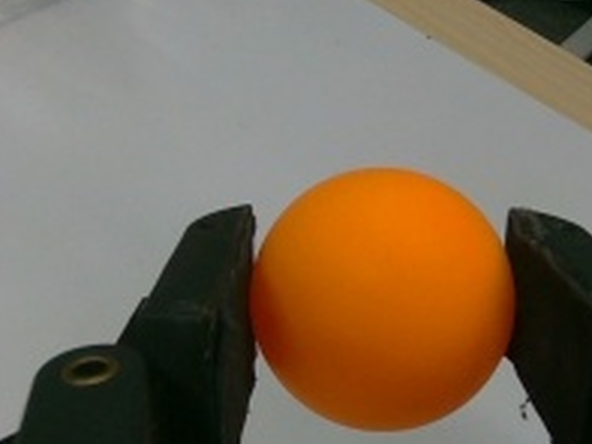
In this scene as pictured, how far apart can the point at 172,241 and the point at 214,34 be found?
147mm

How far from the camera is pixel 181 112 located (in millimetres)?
338

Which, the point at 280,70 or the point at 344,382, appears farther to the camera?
the point at 280,70

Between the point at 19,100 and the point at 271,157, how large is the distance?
127mm

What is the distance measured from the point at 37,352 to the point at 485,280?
0.212 metres

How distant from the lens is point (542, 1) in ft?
5.203

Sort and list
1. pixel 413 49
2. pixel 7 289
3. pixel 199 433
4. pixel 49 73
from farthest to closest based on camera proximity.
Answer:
pixel 413 49, pixel 49 73, pixel 7 289, pixel 199 433

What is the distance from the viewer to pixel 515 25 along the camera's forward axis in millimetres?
462

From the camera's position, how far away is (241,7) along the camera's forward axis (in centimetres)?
39.7

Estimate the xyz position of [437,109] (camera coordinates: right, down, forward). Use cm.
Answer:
(8.0, -6.4, 36.5)

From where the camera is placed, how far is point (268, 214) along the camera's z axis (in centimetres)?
30.6

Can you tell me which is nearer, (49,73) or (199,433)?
(199,433)

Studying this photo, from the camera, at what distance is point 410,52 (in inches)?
15.47

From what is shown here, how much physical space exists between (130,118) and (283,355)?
0.265 m

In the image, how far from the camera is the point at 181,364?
7.1cm

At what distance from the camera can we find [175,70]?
14.02 inches

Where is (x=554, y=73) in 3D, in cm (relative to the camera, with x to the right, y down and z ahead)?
(17.6, -10.1, 43.5)
